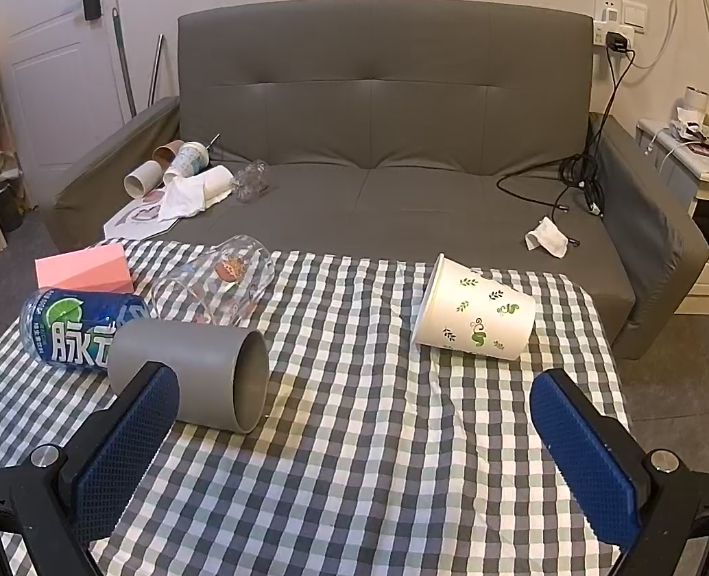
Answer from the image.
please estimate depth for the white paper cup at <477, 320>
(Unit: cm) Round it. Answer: From the viewpoint of this photo, the white paper cup at <477, 320> is 29 cm away.
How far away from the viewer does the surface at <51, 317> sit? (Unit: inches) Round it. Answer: Seen from the camera, the surface at <51, 317> lies at a depth of 11 in.
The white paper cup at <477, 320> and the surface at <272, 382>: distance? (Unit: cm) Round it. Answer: As the crow flies, the white paper cup at <477, 320> to the surface at <272, 382> is 16 cm.
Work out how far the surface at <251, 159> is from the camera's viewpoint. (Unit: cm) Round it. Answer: From where the picture was taken, the surface at <251, 159> is about 114 cm away.
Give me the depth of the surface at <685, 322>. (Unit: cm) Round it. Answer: The range from the camera to the surface at <685, 322> is 98 cm.
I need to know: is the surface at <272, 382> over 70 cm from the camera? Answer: no
